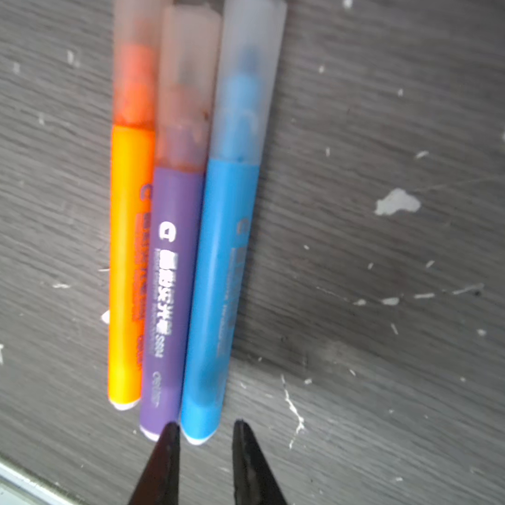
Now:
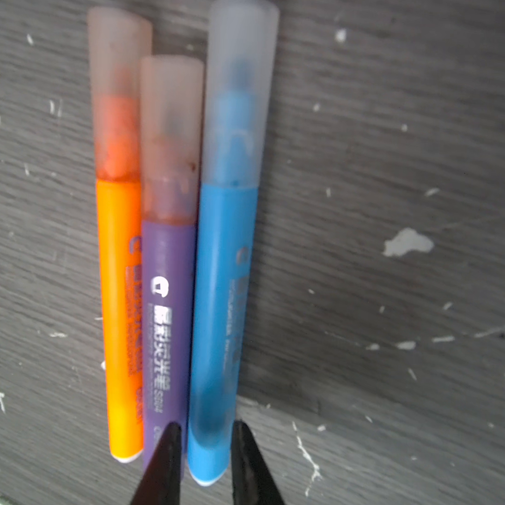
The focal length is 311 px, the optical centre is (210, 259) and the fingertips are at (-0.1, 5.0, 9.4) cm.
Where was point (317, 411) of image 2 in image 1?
[305, 364]
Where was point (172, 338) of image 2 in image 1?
[176, 283]
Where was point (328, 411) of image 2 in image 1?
[315, 364]
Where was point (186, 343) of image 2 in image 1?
[189, 291]
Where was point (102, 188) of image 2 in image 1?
[118, 133]
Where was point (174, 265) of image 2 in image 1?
[182, 212]
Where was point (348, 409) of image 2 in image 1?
[334, 363]
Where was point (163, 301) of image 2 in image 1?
[170, 247]
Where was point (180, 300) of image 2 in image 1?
[186, 247]
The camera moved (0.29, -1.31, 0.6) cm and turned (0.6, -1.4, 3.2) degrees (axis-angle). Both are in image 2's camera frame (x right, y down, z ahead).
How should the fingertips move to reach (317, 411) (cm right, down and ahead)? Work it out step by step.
Same point in image 1: (305, 364)
Lens distortion: small
With the camera's turn undone = (305, 364) rotated by (-0.6, 1.4, -3.2) degrees = (320, 363)
Parallax in y = 363 - 411 = -48 px
Pixels from centre = 363 - 259 = 104 px
Depth = (focal length * move down - pixels from centre * move ahead) / parallax = (311 * (-1.31) - 104 * 0.6) / (-48) = (-407.41 - 62.4) / (-48) = -469.81 / (-48) = 9.8 cm
Right of the camera ≈ 3.4 cm
Down from the camera ≈ 4.5 cm
Offset = (right, down, depth) - fingertips = (3.4, 4.5, 9.8) - (-0.1, 5.0, 9.4) = (3.5, -0.5, 0.4) cm
Between the fingers? maybe
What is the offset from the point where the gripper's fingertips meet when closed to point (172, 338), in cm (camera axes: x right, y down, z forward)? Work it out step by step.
Same point in image 1: (176, 283)
Lens distortion: small
With the camera's turn undone = (176, 283) rotated by (-0.6, 1.4, -3.2) degrees = (185, 288)
Parallax in y = 288 - 338 = -50 px
Pixels from centre = 288 - 259 = 29 px
Depth = (focal length * move down - pixels from centre * move ahead) / parallax = (311 * (-1.31) - 29 * 0.6) / (-50) = (-407.41 - 17.4) / (-50) = -424.81 / (-50) = 8.5 cm
Right of the camera ≈ -1.0 cm
Down from the camera ≈ 2.0 cm
Offset = (right, down, depth) - fingertips = (-1.0, 2.0, 8.5) - (-0.1, 5.0, 9.4) = (-0.9, -3.0, -0.9) cm
Between the fingers? no
